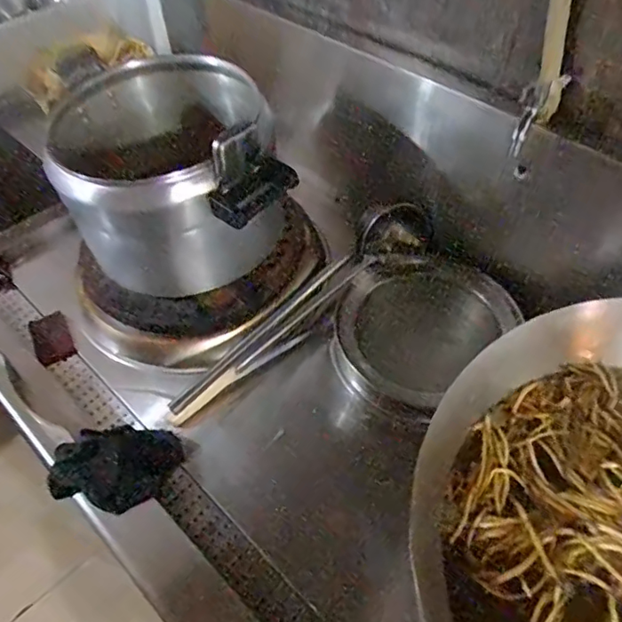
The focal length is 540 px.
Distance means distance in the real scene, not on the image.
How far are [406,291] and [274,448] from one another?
1.171 ft

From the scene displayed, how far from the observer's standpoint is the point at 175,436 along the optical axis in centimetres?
79.4

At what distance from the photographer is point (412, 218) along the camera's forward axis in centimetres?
96.0

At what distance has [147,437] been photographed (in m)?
0.777

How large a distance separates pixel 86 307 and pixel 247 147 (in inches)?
16.63

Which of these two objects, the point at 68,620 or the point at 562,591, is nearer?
the point at 562,591

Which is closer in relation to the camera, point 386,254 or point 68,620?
point 386,254

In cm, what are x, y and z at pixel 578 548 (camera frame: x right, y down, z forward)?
(26.8, 23.9, 54.4)

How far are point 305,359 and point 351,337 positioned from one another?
0.311 ft

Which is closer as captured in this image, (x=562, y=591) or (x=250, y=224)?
(x=562, y=591)

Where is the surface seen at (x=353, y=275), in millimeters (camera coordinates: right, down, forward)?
(74, -63, 955)

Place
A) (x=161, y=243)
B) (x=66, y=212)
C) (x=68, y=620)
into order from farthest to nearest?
(x=68, y=620) → (x=66, y=212) → (x=161, y=243)

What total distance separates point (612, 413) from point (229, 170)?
22.25 inches

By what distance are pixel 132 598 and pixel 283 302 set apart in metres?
0.947

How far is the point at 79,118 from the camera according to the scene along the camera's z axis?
942mm

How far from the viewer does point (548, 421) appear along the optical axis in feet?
2.088

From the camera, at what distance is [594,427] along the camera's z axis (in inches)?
24.83

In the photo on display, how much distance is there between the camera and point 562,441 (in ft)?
2.036

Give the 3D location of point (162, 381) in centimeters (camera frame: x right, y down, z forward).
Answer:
(-25.5, 12.1, 92.7)

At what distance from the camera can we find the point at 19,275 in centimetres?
111.2

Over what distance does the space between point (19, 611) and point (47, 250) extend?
926 millimetres

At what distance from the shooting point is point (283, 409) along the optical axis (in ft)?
2.938

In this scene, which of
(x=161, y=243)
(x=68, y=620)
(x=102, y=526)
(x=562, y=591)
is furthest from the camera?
(x=68, y=620)
